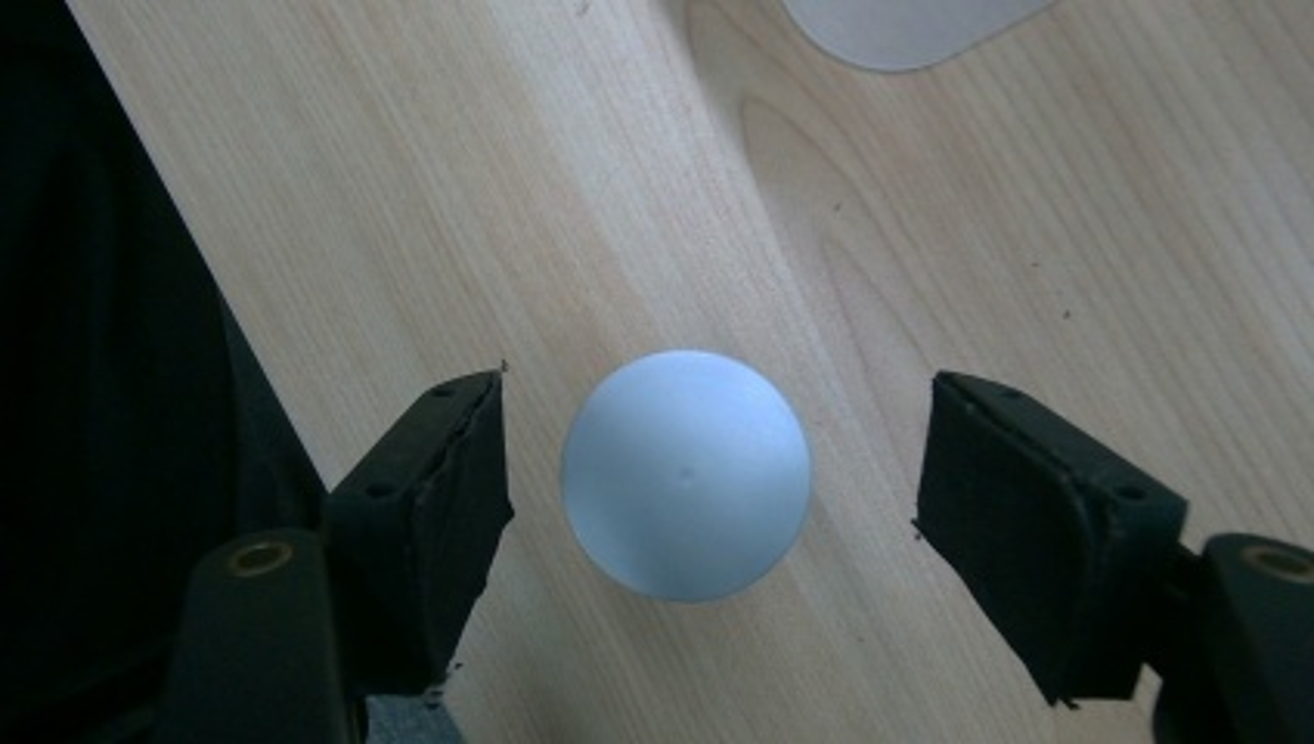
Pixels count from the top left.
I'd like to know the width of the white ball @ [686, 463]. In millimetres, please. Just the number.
39

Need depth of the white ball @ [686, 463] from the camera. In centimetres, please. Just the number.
10.6

